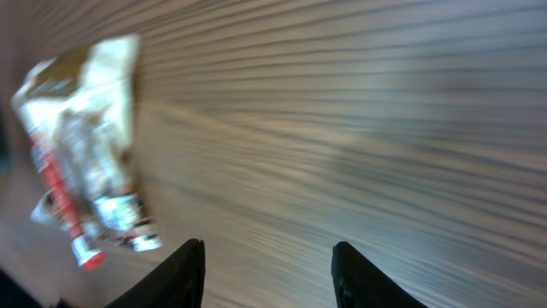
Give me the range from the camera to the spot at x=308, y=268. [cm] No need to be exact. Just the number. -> 20
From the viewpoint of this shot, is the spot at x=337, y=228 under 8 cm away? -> no
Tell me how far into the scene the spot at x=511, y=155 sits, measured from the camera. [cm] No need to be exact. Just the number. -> 13
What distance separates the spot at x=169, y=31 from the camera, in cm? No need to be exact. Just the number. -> 22
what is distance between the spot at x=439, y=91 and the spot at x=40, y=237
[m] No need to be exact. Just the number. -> 0.61
